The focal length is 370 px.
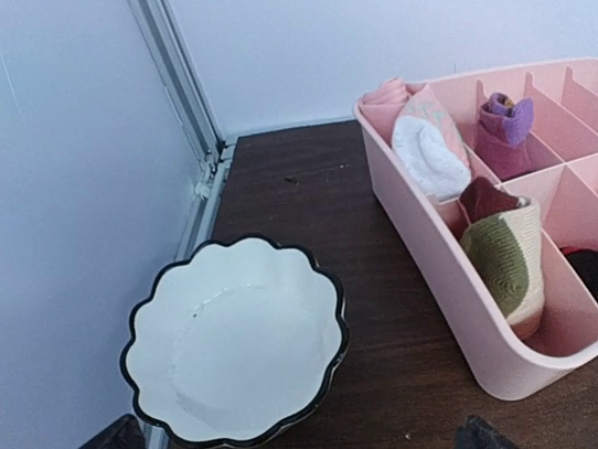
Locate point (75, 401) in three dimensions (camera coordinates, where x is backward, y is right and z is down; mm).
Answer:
(-203, -154, 118)

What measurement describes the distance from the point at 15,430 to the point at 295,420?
6.48 inches

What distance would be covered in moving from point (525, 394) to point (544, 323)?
45 millimetres

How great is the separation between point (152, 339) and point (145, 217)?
0.144 m

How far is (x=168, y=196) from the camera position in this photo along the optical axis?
1.251 ft

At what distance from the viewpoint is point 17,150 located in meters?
0.187

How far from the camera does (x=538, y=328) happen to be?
0.627 feet

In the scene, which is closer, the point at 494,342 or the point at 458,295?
the point at 494,342

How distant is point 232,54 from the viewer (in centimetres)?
38.7

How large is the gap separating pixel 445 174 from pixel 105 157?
26.3cm

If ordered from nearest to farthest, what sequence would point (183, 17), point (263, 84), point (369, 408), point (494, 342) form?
point (494, 342), point (369, 408), point (183, 17), point (263, 84)

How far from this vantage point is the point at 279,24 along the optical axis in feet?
1.177

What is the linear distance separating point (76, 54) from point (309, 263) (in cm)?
24.7

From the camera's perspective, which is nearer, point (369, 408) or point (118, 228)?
point (369, 408)

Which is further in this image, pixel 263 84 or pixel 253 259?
pixel 263 84

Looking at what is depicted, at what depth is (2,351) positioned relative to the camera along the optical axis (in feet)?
0.512

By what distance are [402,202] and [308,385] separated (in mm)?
127

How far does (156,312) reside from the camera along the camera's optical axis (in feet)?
0.773

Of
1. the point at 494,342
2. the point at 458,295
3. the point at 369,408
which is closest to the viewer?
the point at 494,342

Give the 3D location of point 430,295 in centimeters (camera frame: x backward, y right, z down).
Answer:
(-24.3, 9.1, 4.8)

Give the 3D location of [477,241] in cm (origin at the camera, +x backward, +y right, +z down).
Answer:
(-17.0, 8.8, 0.7)

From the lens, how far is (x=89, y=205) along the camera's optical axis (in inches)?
10.15

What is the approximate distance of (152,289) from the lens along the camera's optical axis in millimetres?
238
